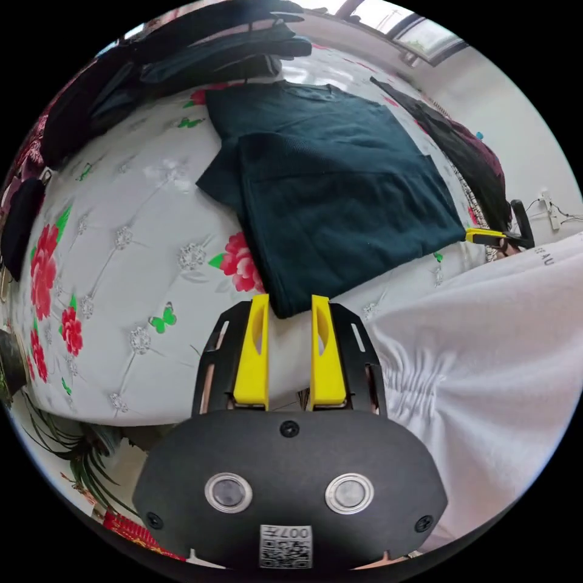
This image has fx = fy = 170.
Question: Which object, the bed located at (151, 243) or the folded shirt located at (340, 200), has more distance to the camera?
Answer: The folded shirt

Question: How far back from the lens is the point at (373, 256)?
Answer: 19.9 cm

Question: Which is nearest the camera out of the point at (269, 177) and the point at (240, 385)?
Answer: The point at (240, 385)

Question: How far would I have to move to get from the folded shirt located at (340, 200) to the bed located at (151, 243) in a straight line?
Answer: 23.4 cm

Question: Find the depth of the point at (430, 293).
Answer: 23.1 cm

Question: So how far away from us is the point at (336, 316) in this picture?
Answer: 10.1 cm

